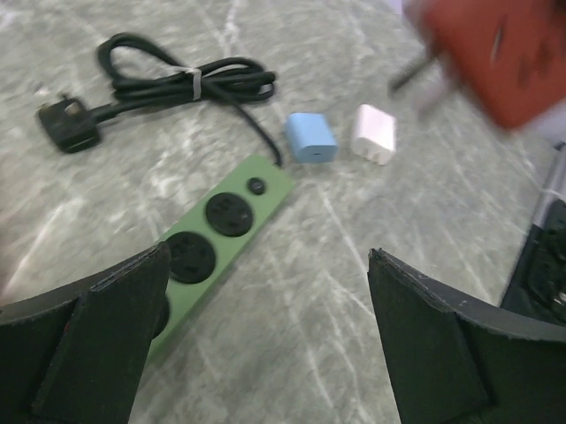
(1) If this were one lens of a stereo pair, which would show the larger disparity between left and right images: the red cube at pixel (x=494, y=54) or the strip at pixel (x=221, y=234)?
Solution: the red cube
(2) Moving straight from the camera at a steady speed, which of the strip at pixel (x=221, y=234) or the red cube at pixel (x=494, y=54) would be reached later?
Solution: the strip
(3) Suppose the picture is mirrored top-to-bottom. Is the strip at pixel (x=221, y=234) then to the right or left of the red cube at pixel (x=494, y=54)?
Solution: left
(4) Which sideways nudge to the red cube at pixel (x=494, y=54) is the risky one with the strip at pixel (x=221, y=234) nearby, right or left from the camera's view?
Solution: left
